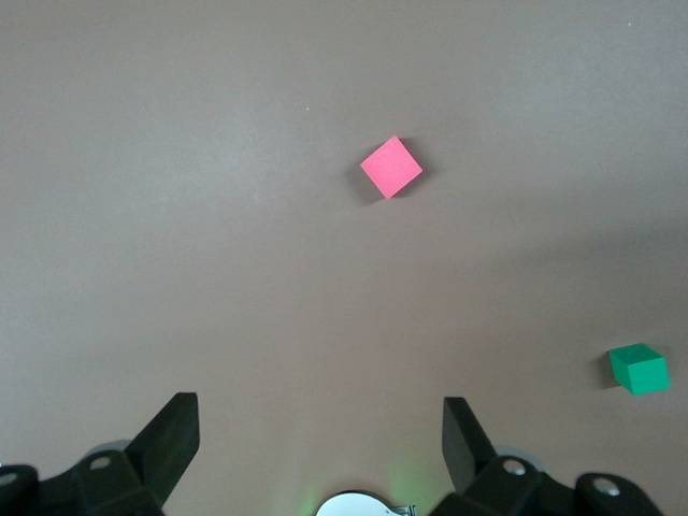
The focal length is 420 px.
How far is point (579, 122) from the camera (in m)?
0.563
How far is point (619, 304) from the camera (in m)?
0.610
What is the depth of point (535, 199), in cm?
59.0
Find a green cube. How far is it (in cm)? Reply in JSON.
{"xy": [639, 366], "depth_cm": 57.9}
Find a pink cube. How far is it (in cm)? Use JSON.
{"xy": [390, 167], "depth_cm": 54.9}
